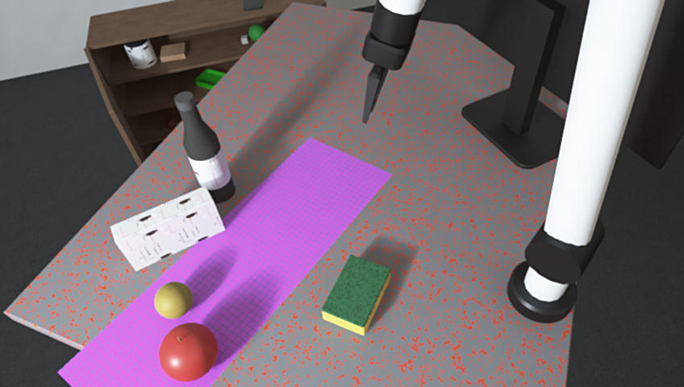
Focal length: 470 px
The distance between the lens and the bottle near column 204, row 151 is thirty-two inches.
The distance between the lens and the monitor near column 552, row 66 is thirty-four inches.
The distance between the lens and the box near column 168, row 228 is thirty-one inches.
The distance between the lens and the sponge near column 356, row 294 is twenty-nine inches.
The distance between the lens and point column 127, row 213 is thirty-six inches.
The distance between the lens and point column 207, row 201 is thirty-two inches.
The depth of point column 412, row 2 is twenty-two inches.
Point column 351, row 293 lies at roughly twenty-nine inches from the camera.
